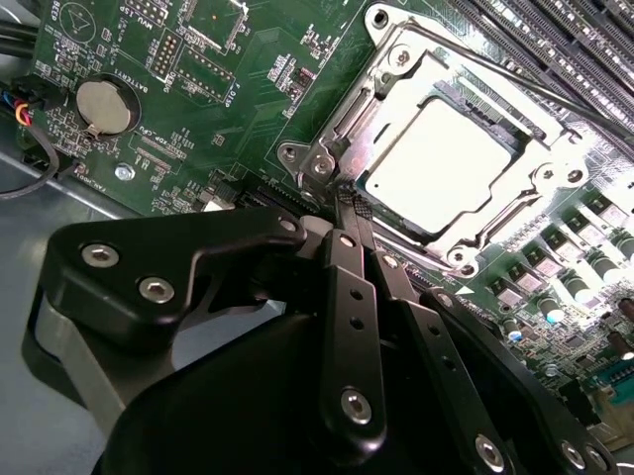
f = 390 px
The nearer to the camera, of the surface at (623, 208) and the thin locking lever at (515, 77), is the thin locking lever at (515, 77).
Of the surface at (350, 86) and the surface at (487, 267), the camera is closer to the surface at (350, 86).
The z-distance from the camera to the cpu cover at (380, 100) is 5.3 inches.
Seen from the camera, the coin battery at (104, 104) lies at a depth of 5.6 inches.
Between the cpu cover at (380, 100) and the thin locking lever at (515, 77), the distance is 1.8 inches.
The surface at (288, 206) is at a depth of 6.3 inches.
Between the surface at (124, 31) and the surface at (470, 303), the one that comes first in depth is the surface at (124, 31).
